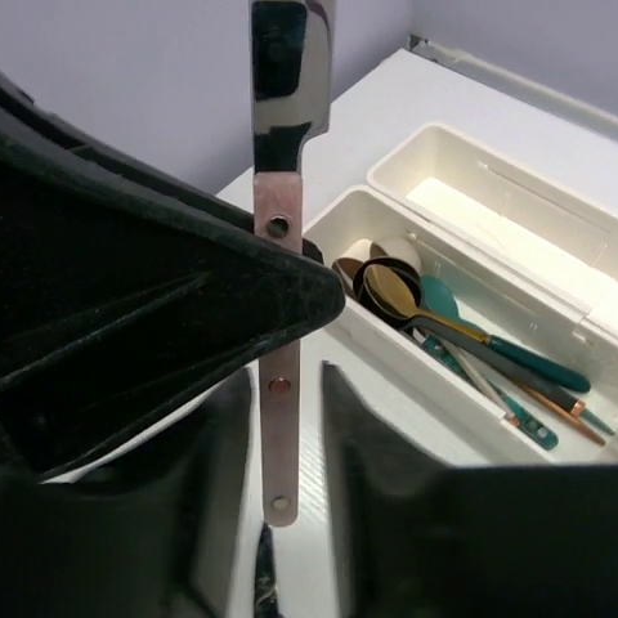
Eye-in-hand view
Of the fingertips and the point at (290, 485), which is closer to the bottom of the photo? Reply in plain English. The point at (290, 485) is nearer the bottom of the photo than the fingertips.
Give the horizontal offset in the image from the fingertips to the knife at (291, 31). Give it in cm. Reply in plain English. To line the gripper up with the knife at (291, 31), it needs to move 0.3 centimeters right.
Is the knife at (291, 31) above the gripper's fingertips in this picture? Yes.
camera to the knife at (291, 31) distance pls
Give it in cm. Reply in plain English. The knife at (291, 31) is at a depth of 9.2 centimeters.
